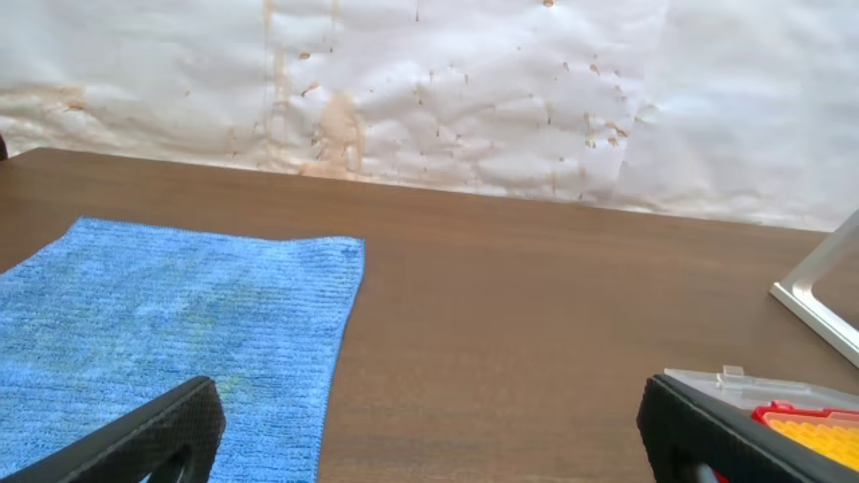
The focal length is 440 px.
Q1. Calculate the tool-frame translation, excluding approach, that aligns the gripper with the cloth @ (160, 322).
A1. 8.4 in left; 5.1 in down.

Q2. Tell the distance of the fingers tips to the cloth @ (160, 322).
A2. 12.3 in.

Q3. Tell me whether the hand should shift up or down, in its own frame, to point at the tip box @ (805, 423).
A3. Down.

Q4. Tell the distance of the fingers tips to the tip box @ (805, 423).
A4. 10.7 in.

